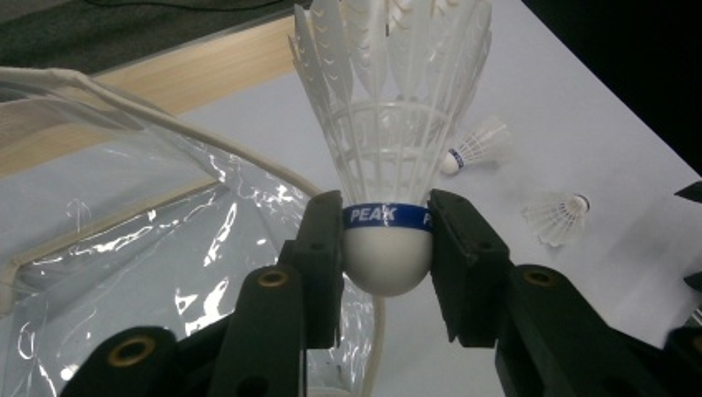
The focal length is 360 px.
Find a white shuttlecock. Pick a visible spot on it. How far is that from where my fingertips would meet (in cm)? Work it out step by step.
Where the fingertips would meet: at (382, 222), depth ≈ 11.4 cm
White shuttlecock: at (553, 212), depth ≈ 43.1 cm
Ahead = object depth - fingertip depth = 43.1 - 11.4 = 31.7 cm
Right of the fingertips ≈ 23.4 cm
Down from the fingertips ≈ 0.9 cm
Distance = sqrt(ahead^2 + right^2 + down^2) = sqrt(31.7^2 + 23.4^2 + 0.9^2) = 39.4 cm
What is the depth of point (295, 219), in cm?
36.7
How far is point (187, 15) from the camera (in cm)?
128.9
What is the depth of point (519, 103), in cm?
48.9
